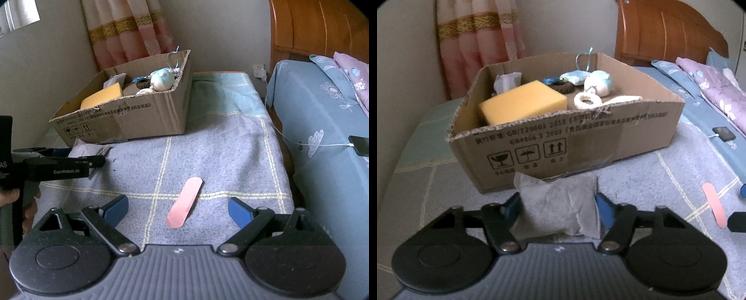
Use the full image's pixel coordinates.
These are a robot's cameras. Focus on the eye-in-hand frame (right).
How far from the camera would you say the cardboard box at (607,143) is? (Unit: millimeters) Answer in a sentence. The camera is separated from the cardboard box at (607,143) by 165 mm.
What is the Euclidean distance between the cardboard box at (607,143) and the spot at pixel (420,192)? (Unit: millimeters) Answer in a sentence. Measured in 3D, the distance from the cardboard box at (607,143) to the spot at pixel (420,192) is 234 mm.
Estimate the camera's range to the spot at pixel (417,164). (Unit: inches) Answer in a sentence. Relative to the camera, the spot at pixel (417,164) sits at a depth of 7.7 in.
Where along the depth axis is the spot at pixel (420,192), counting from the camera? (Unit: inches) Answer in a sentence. From where the picture was taken, the spot at pixel (420,192) is about 6.4 in away.
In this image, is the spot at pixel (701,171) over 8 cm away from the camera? Yes
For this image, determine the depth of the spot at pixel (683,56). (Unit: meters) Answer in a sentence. Along the camera's viewing axis, the spot at pixel (683,56) is 0.904 m out.
